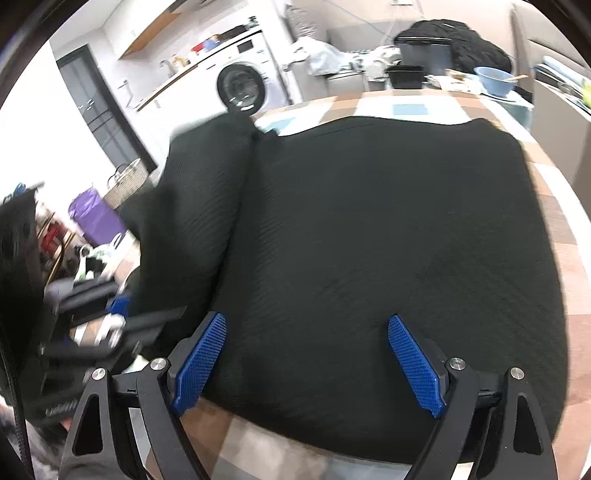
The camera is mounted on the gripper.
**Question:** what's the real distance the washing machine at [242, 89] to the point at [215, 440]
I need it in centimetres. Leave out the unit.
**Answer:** 248.9

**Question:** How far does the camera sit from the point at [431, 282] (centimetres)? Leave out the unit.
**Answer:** 12.5

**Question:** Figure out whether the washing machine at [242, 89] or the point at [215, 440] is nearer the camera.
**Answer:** point at [215, 440]

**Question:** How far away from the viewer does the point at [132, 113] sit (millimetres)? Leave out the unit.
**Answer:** 2312

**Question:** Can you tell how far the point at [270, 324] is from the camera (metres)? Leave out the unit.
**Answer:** 0.143

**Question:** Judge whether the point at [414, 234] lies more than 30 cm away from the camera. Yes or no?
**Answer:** No.

